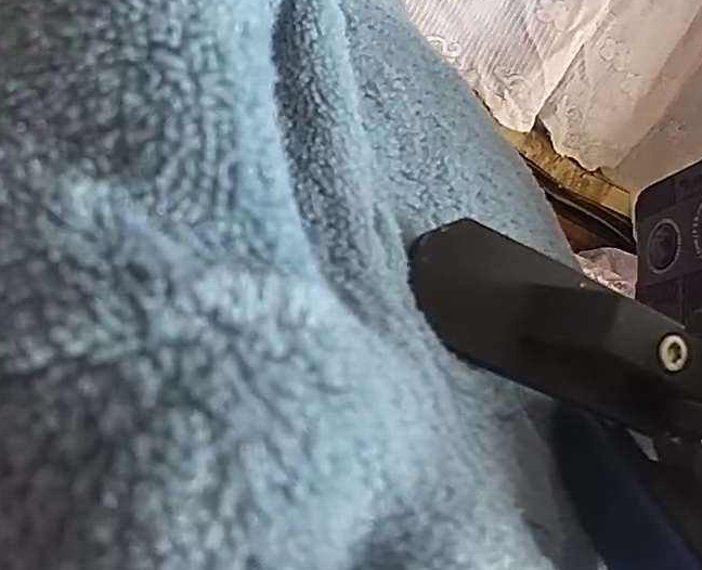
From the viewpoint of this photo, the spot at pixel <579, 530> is 3.7 inches away.
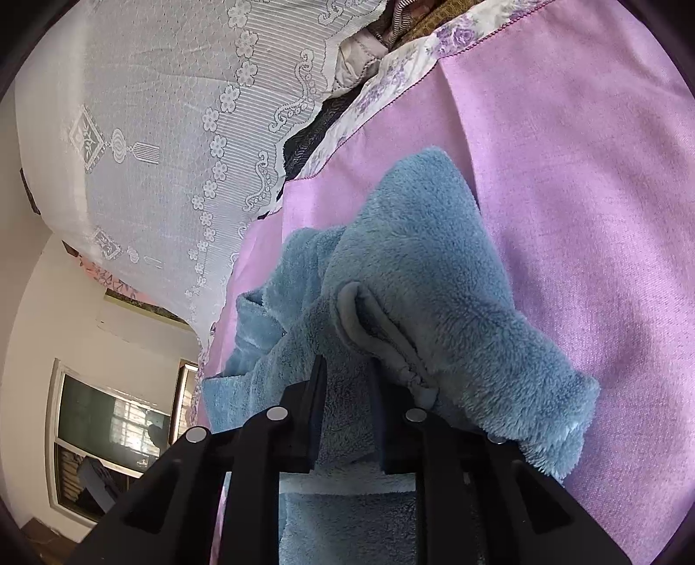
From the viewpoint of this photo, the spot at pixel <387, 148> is 6.9 inches away.
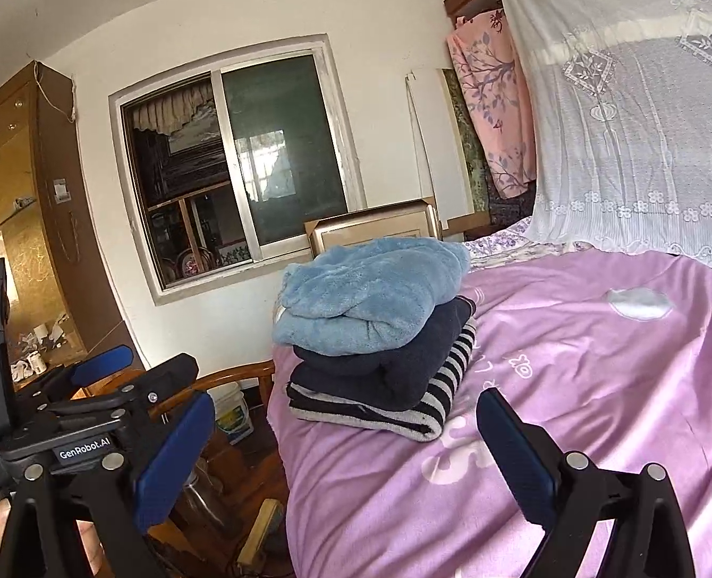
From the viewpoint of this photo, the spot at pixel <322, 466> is 11.7 inches away.
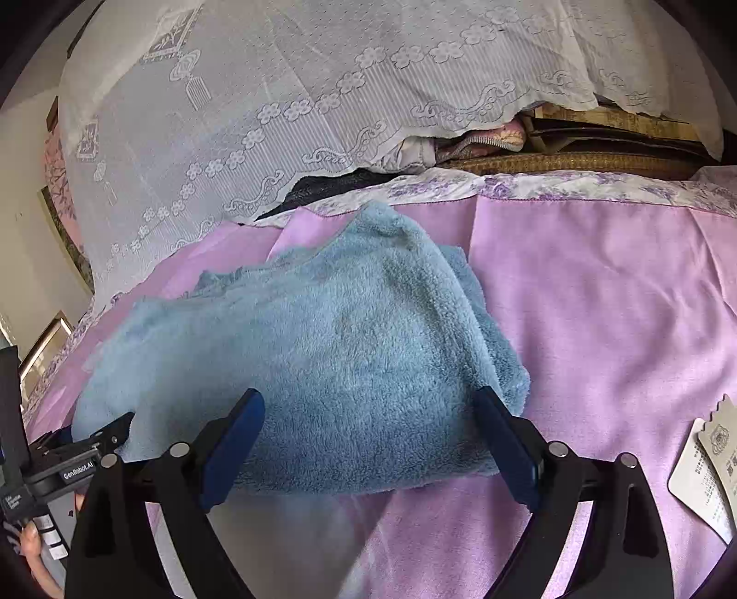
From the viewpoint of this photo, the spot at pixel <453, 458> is 3.9 inches away.
